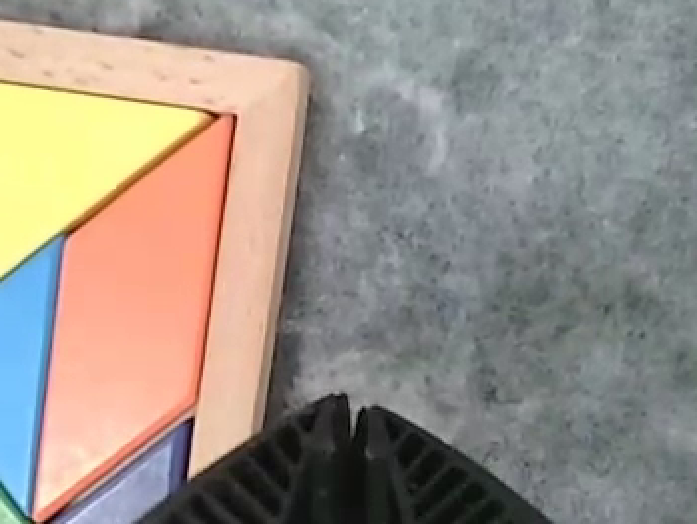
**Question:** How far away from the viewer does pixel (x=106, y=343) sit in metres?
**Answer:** 0.152 m from the camera.

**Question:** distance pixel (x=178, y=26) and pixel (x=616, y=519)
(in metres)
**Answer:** Around 0.114 m, point to point.

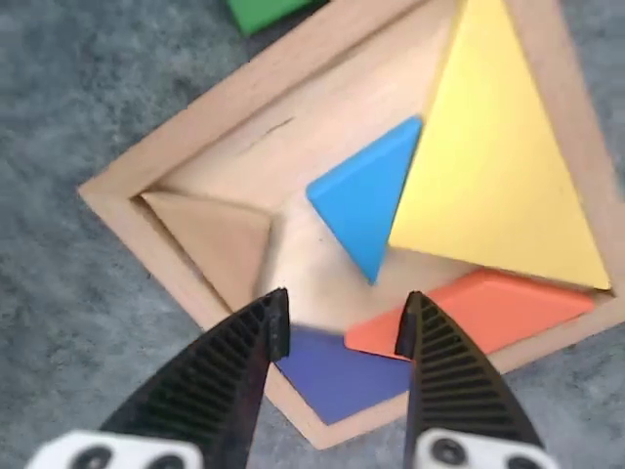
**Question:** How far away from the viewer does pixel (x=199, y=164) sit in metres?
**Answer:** 0.119 m from the camera.

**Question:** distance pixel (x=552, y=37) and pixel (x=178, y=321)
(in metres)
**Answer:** Around 0.132 m, point to point.

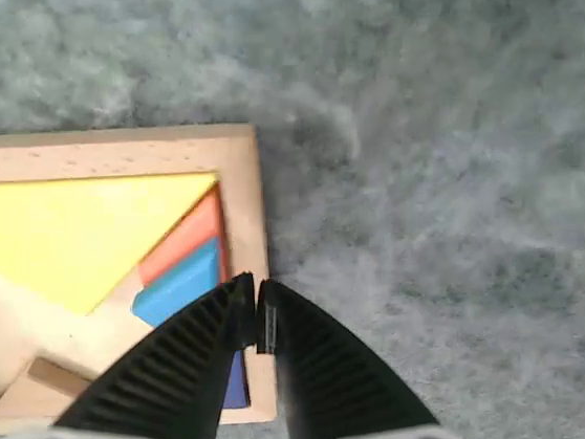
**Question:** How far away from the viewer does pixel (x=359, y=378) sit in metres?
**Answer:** 0.092 m from the camera.

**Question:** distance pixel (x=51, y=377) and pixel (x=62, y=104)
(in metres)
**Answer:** Around 0.102 m, point to point.

